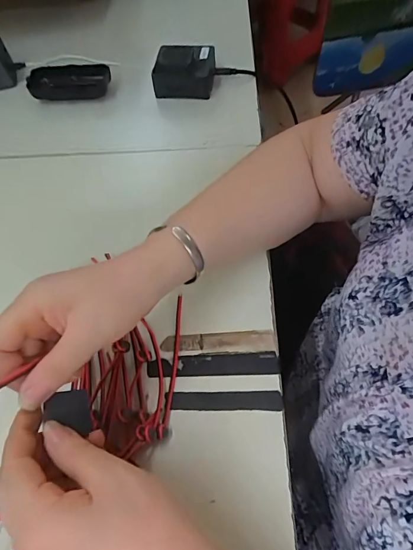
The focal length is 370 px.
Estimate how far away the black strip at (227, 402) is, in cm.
30.9
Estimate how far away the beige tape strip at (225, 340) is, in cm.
33.4
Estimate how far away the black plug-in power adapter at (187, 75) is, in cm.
49.4
